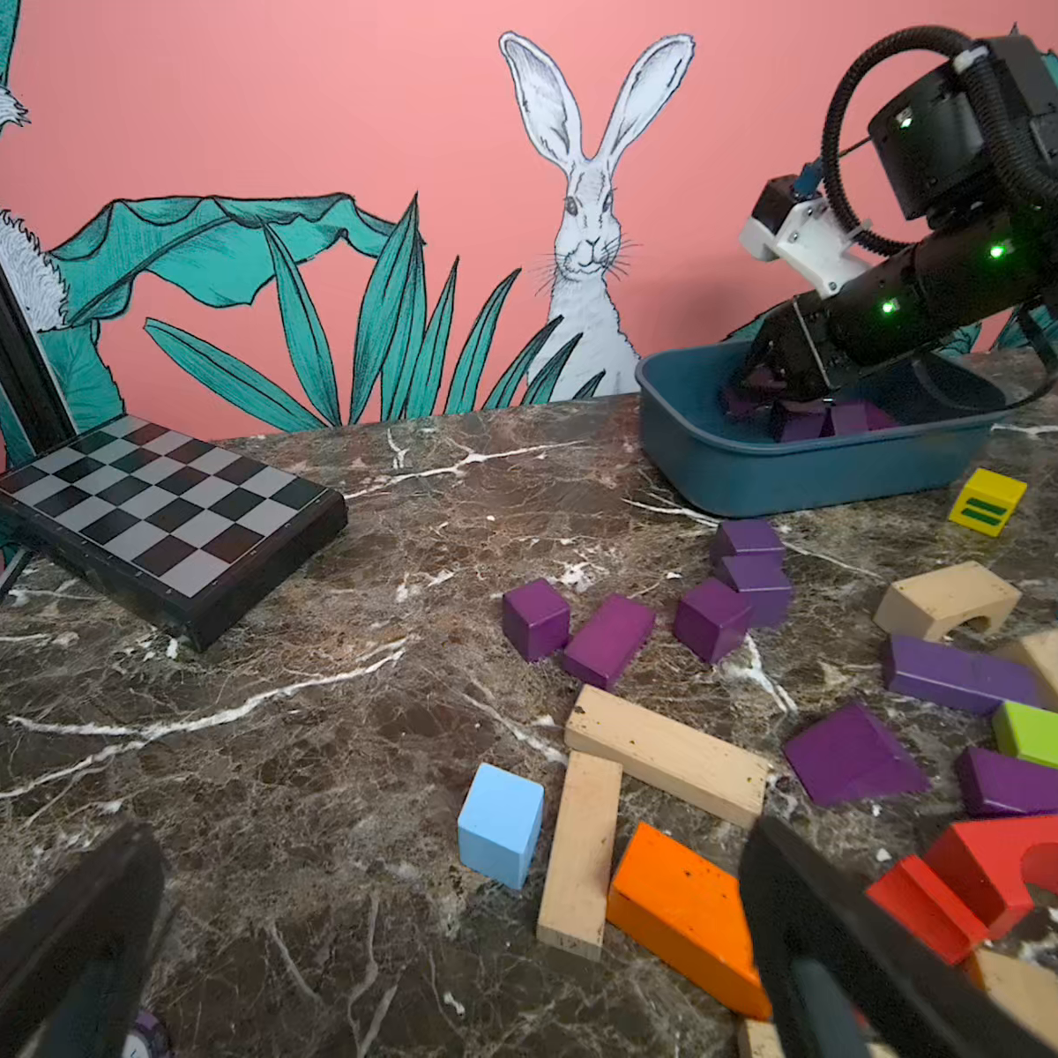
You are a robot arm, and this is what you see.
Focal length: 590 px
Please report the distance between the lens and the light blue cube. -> 0.241 m
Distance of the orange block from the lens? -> 0.215 m
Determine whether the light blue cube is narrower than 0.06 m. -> yep
